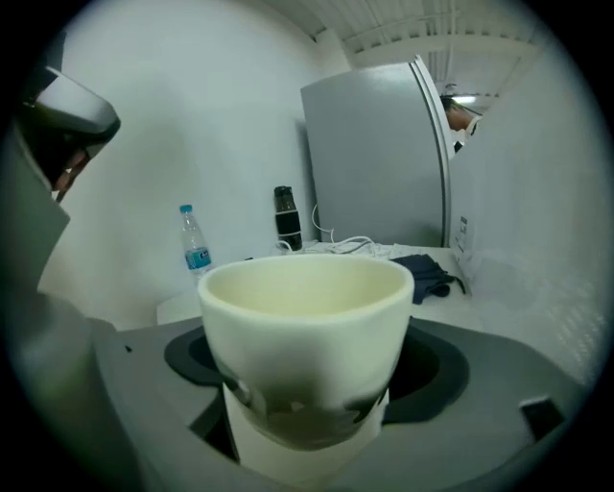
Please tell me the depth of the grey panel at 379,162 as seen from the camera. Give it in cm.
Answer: Roughly 45.7 centimeters.
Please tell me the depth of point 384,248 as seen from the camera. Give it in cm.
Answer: Roughly 43.7 centimeters.
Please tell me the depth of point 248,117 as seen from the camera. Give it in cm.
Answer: Roughly 43.3 centimeters.
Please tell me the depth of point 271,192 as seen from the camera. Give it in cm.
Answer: Roughly 55.2 centimeters.
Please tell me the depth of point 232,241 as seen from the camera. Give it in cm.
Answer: Roughly 44.1 centimeters.
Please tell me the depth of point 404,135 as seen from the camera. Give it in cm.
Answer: Roughly 38.6 centimeters.
